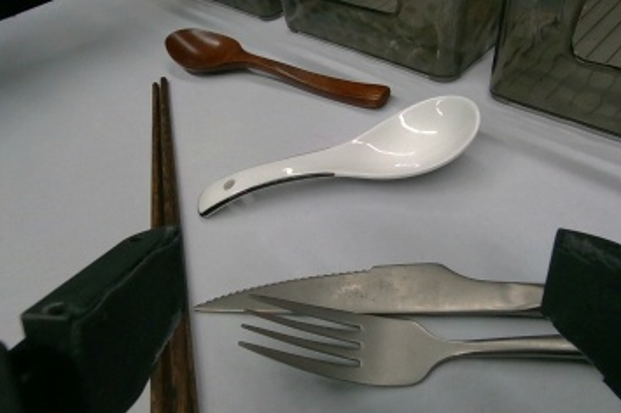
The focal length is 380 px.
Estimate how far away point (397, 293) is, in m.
0.138
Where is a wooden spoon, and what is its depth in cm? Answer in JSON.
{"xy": [205, 51], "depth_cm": 26.1}
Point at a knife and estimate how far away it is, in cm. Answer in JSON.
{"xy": [418, 289], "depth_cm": 13.7}
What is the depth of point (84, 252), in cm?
18.1
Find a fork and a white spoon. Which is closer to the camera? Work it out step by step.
Fork: pixel (390, 352), depth ≈ 12.5 cm
White spoon: pixel (422, 137), depth ≈ 17.3 cm
Compare the depths: 12.5 < 17.3
Closer to the camera: fork
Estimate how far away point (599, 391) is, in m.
0.108
